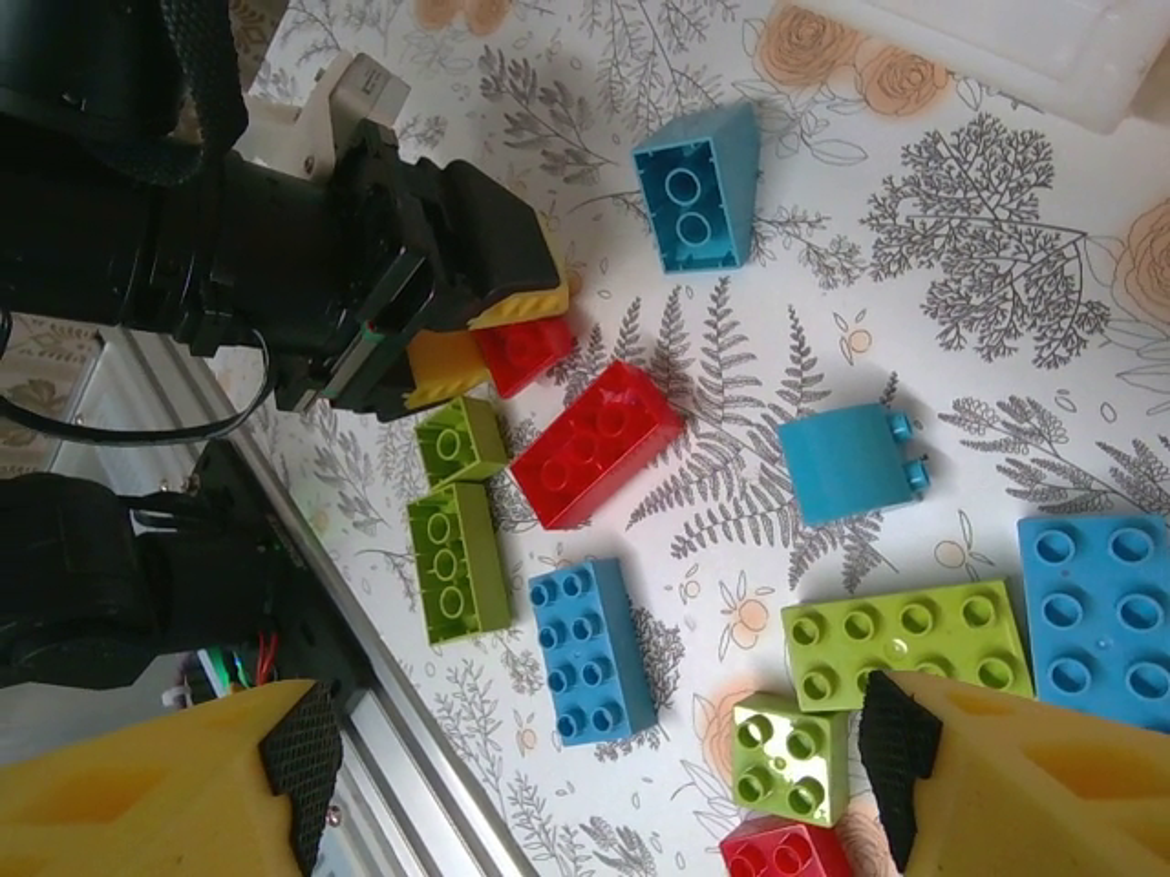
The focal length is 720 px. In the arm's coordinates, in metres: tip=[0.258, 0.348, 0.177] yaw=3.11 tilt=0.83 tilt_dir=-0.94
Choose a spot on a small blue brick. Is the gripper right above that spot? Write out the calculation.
Small blue brick: at (598, 686)
Going straight down, the gripper lands at: (860, 626)
Offset right in the picture ≈ -0.093 m
Offset up in the picture ≈ -0.024 m
Picture right, in the arm's axes = (cos(yaw), sin(yaw)) = (cos(3.11), sin(3.11)) = (-1.000, 0.032)
Picture up, in the arm's axes = (-sin(yaw), cos(yaw)) = (-0.032, -1.000)
Move = offset right × picture right + offset up × picture up = -0.093 × (-1.000, 0.032) + (-0.024) × (-0.032, -1.000) = (0.094, 0.021) m
New position = tip + move = (0.258, 0.348) + (0.094, 0.021) = (0.352, 0.369) m
Distance to move = √(0.094² + 0.021²) = 0.096 m
Lined up (within 0.02 m)? 0.096 ≥ 0.02, so no
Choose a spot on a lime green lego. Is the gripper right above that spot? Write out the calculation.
Lime green lego: at (953, 631)
Going straight down, the gripper lands at: (860, 626)
Offset right in the picture ≈ 0.024 m
Offset up in the picture ≈ -0.001 m
Picture right, in the arm's axes = (cos(yaw), sin(yaw)) = (cos(3.11), sin(3.11)) = (-1.000, 0.032)
Picture up, in the arm's axes = (-sin(yaw), cos(yaw)) = (-0.032, -1.000)
Move = offset right × picture right + offset up × picture up = 0.024 × (-1.000, 0.032) + (-0.001) × (-0.032, -1.000) = (-0.024, 0.002) m
New position = tip + move = (0.258, 0.348) + (-0.024, 0.002) = (0.234, 0.350) m
Distance to move = √((-0.024)² + 0.002²) = 0.024 m
Lined up (within 0.02 m)? 0.024 ≥ 0.02, so no
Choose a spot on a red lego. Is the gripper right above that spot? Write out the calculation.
Red lego: at (618, 424)
Going straight down, the gripper lands at: (860, 626)
Offset right in the picture ≈ -0.081 m
Offset up in the picture ≈ 0.070 m
Picture right, in the arm's axes = (cos(yaw), sin(yaw)) = (cos(3.11), sin(3.11)) = (-1.000, 0.032)
Picture up, in the arm's axes = (-sin(yaw), cos(yaw)) = (-0.032, -1.000)
Move = offset right × picture right + offset up × picture up = -0.081 × (-1.000, 0.032) + 0.070 × (-0.032, -1.000) = (0.079, -0.073) m
New position = tip + move = (0.258, 0.348) + (0.079, -0.073) = (0.337, 0.275) m
Distance to move = √(0.079² + (-0.073)²) = 0.108 m
Lined up (within 0.02 m)? 0.108 ≥ 0.02, so no
